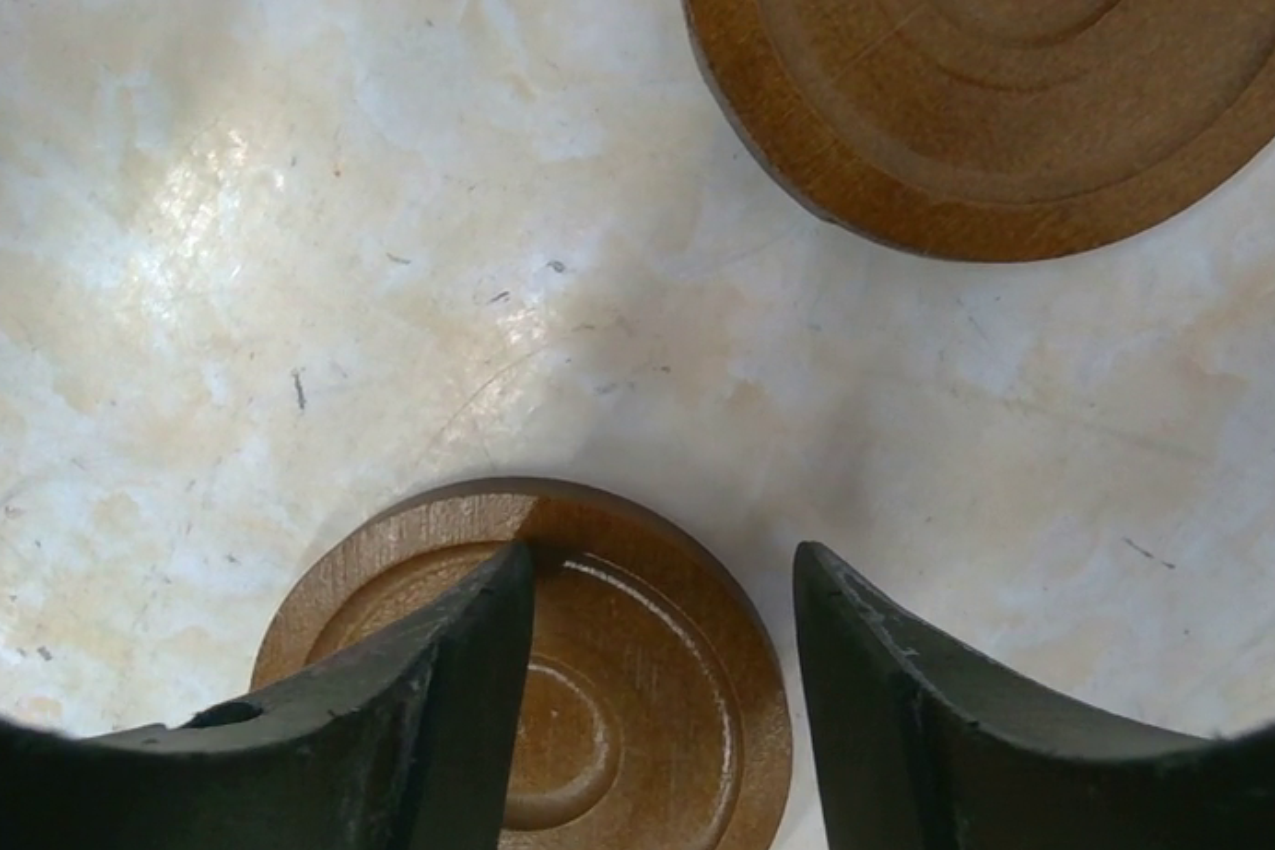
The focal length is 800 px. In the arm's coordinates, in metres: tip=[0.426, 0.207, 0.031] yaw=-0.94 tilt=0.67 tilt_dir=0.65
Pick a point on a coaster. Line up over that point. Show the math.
Coaster: at (995, 129)
Going straight down, the gripper lands at: (663, 552)
Error right in the image ~ 0.056 m
Error up in the image ~ 0.075 m
Image right, in the arm's axes = (cos(yaw), sin(yaw)) = (cos(-0.94), sin(-0.94)) = (0.590, -0.808)
Image up, in the arm's axes = (-sin(yaw), cos(yaw)) = (0.808, 0.590)
Move = error right * image right + error up * image up = 0.056 * (0.590, -0.808) + 0.075 * (0.808, 0.590) = (0.094, -0.001) m
Goal = tip + move = (0.426, 0.207) + (0.094, -0.001) = (0.520, 0.206) m
Distance to move = sqrt(0.094**2 + (-0.001)**2) = 0.094 m
Lined up before the move (within 0.02 m)? 0.094 >= 0.02, so no
